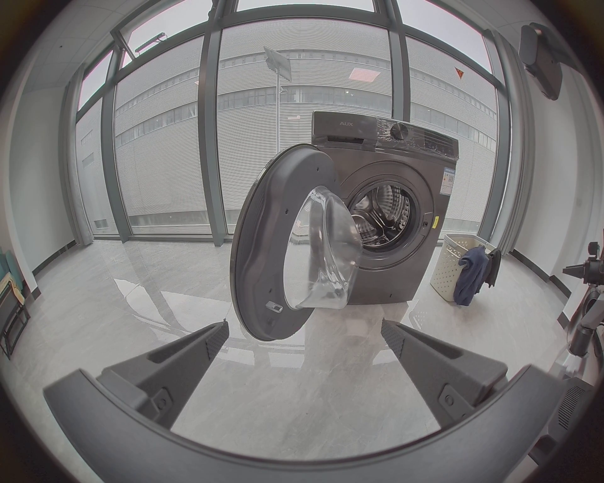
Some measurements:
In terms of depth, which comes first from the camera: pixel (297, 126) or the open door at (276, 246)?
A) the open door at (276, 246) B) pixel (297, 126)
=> A) the open door at (276, 246)
